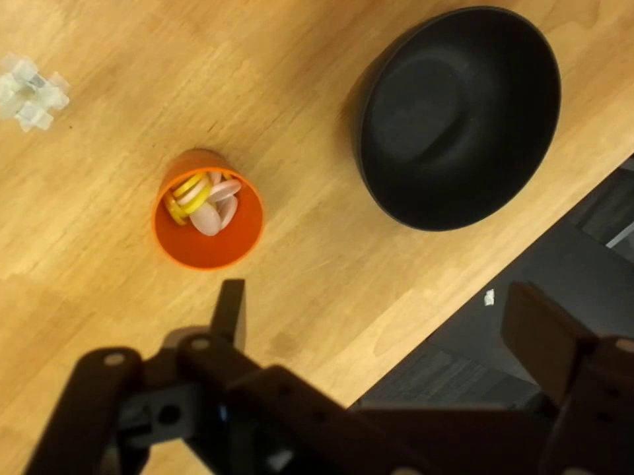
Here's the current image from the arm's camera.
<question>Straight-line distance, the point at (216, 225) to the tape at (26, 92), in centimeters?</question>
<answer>approx 16.5 cm</answer>
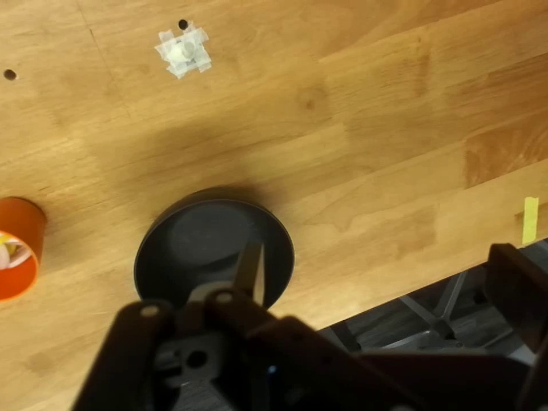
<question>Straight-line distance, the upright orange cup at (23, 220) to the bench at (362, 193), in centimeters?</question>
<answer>approx 36.8 cm</answer>
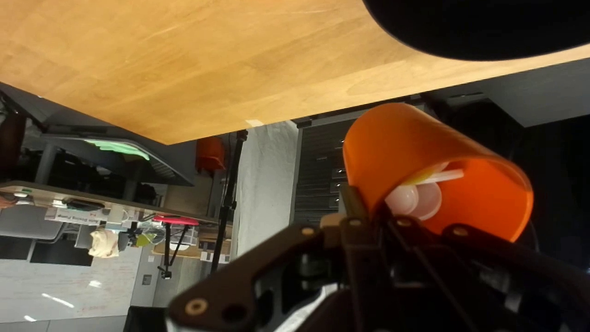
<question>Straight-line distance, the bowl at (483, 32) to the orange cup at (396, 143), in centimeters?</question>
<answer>approx 12.4 cm</answer>
